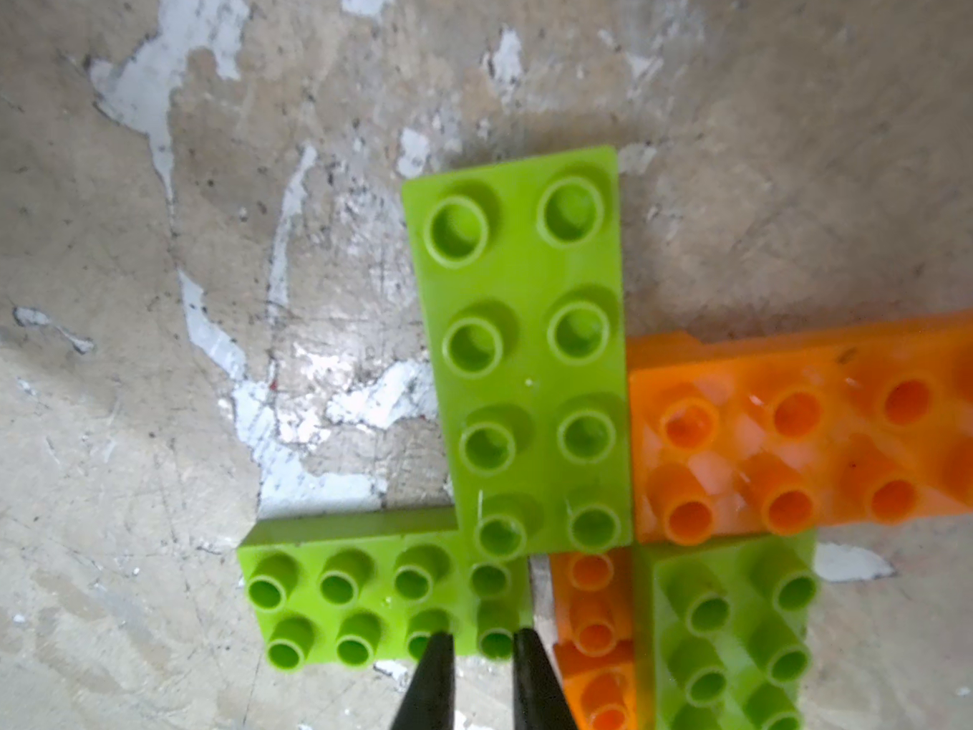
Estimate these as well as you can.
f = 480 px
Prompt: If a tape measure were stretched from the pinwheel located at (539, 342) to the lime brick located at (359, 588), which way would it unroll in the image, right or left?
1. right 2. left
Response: 2.

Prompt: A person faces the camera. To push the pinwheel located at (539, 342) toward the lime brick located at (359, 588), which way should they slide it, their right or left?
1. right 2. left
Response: 1.

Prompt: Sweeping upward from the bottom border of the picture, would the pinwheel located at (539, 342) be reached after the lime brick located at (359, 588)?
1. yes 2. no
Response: 1.

